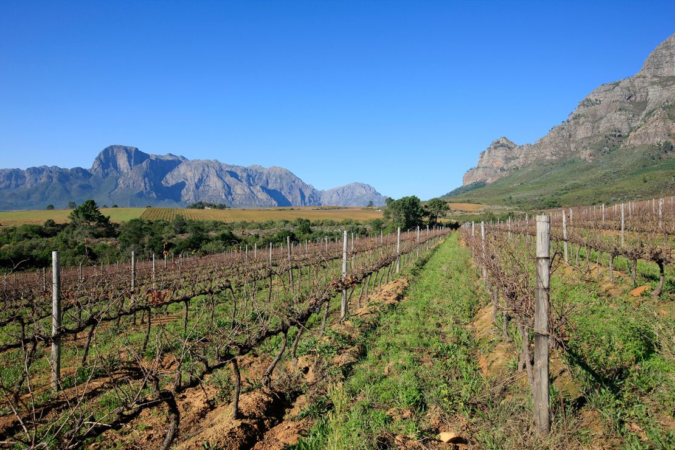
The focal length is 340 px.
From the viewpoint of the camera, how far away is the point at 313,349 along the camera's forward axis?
7.15 m

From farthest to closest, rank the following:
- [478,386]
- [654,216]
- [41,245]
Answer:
[41,245]
[654,216]
[478,386]

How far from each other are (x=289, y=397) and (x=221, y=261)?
14108 mm

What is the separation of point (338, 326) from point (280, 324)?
126 inches

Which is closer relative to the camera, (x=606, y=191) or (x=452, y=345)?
(x=452, y=345)

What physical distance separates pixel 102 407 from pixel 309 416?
3.18 metres

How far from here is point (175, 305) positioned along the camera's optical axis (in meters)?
12.9

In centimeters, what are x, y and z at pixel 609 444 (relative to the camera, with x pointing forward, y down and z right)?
(364, 235, 291)

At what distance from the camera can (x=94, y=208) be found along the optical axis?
48.4 m

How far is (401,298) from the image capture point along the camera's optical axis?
1168 cm

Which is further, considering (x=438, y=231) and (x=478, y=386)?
(x=438, y=231)

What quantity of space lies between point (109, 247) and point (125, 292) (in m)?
33.0

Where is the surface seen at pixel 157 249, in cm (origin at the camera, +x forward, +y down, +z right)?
(3325, 235, -1763)

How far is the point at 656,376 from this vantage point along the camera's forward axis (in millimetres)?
4402

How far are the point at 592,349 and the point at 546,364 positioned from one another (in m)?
2.79

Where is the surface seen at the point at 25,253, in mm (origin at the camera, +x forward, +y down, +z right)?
(28391, 2412, -26071)

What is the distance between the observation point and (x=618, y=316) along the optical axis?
21.2 ft

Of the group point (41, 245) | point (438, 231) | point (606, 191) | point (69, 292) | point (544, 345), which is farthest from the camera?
point (606, 191)

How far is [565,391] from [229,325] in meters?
7.16

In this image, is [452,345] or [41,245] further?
[41,245]

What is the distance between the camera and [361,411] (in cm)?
470

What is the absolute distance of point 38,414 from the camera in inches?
199

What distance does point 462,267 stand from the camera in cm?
1600
